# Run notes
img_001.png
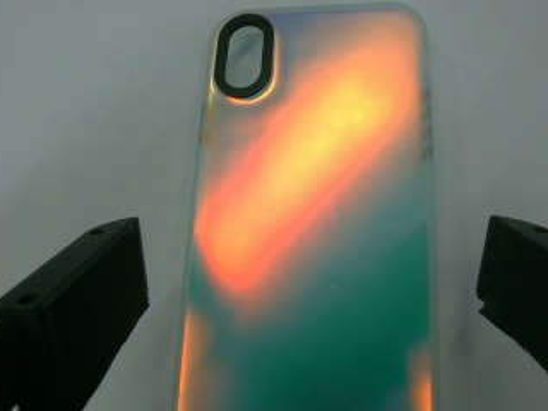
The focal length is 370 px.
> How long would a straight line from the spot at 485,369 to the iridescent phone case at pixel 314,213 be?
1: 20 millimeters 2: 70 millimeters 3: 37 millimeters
2: 70 millimeters
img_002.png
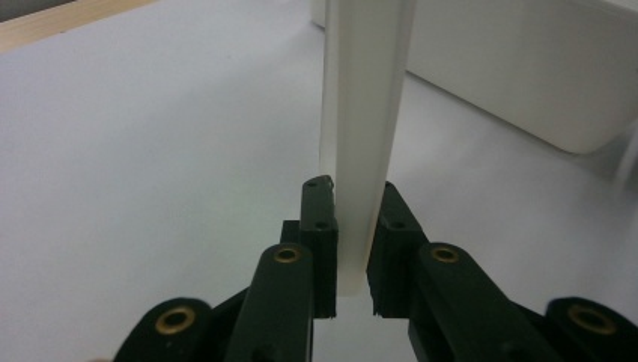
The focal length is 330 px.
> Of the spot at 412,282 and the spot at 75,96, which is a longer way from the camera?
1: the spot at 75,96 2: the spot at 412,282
1: the spot at 75,96
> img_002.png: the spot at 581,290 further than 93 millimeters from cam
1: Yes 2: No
1: Yes
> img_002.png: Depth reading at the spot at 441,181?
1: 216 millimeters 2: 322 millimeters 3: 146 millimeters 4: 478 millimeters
1: 216 millimeters
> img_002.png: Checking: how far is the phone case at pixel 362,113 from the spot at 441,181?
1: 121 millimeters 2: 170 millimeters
2: 170 millimeters
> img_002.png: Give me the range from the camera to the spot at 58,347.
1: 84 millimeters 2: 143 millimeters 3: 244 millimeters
2: 143 millimeters
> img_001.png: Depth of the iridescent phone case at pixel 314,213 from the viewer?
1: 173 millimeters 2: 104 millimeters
2: 104 millimeters
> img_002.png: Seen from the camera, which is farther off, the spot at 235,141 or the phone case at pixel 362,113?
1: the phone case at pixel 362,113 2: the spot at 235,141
2: the spot at 235,141
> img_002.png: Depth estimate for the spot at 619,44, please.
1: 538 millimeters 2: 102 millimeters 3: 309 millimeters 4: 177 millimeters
4: 177 millimeters
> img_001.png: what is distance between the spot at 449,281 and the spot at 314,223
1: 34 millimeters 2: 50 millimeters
2: 50 millimeters
